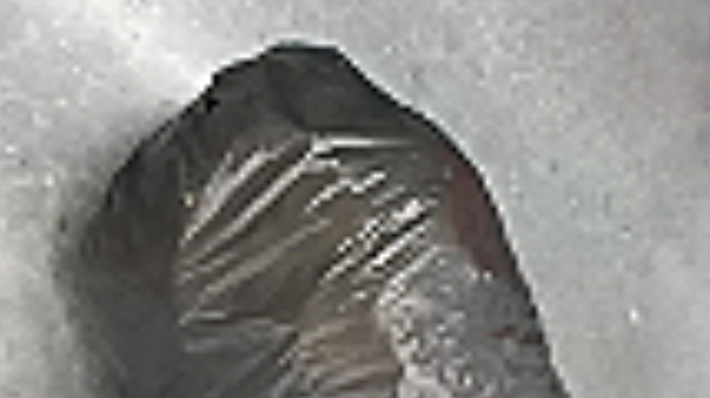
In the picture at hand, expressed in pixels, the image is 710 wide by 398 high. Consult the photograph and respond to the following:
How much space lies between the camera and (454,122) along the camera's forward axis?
0.663 meters

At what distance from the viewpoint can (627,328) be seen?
0.840 m

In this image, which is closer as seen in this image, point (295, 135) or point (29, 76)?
point (295, 135)

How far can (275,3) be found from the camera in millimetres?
545

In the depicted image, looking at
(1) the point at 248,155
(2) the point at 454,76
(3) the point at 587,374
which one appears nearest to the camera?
(1) the point at 248,155

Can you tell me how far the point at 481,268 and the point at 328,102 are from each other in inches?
5.18

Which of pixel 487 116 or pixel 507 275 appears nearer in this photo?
pixel 507 275

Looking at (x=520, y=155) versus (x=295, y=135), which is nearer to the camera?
(x=295, y=135)

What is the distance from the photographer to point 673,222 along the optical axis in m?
0.932

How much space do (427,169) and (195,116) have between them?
0.141 metres

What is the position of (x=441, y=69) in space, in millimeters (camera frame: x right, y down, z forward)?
(93, -138, 655)

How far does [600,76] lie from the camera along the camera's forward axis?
83.7cm

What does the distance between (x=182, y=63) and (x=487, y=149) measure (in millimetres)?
354

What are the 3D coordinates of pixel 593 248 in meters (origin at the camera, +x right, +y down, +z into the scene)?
(0.325, 0.068, 0.803)

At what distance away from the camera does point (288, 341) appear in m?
0.304

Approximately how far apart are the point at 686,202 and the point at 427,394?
0.839 meters

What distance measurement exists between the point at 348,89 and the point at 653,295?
2.355ft

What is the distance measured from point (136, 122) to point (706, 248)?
36.84 inches

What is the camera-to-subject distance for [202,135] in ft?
1.135

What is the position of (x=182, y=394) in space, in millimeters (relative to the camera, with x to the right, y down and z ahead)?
(-95, 108, 327)

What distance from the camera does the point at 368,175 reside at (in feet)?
1.102

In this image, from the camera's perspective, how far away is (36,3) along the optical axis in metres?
0.437

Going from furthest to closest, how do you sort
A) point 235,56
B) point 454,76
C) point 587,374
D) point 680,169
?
point 680,169, point 587,374, point 454,76, point 235,56
